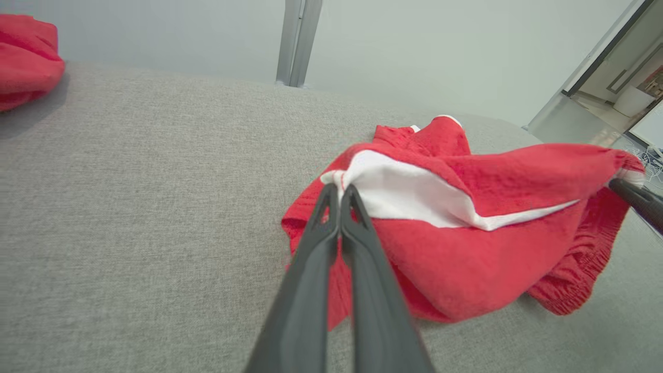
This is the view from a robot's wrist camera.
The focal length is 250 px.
**Question:** How much larger is the depth of the spot at [585, 20] than that of the garment at [466, 217]?
A) 59 cm
B) 135 cm
C) 205 cm
D) 89 cm
**Answer:** A

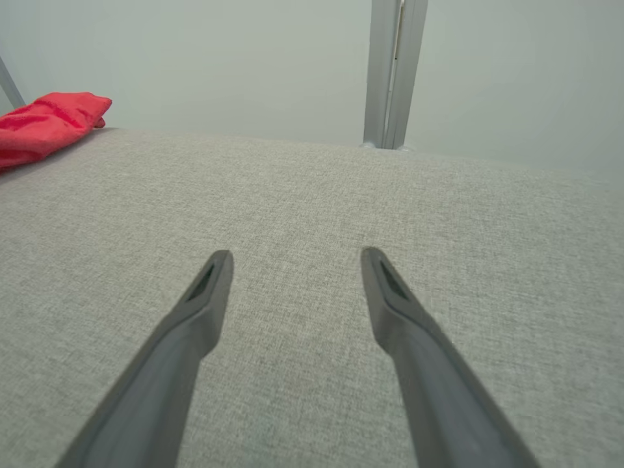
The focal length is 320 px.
**Question:** How much larger is the depth of the spot at [444, 160] than that of the spot at [176, 293]?
A) 26 cm
B) 6 cm
C) 13 cm
**Answer:** C

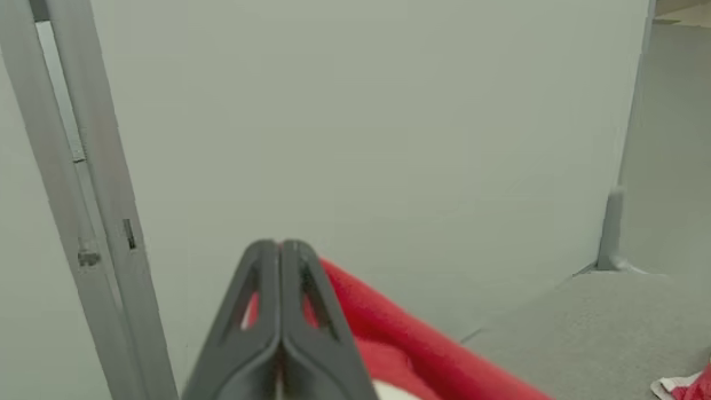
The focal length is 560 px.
**Question:** How much larger is the depth of the spot at [128, 225] than that of the spot at [34, 80]?
A) 5 cm
B) 9 cm
**Answer:** B

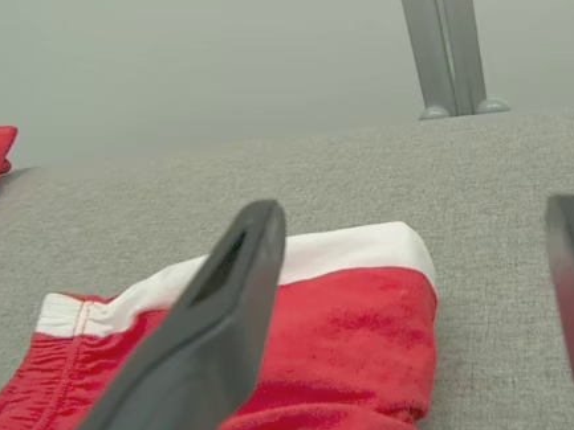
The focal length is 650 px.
**Question:** How much larger is the depth of the spot at [92, 185] than that of the folded shorts at [365, 327]?
A) 28 cm
B) 40 cm
**Answer:** A

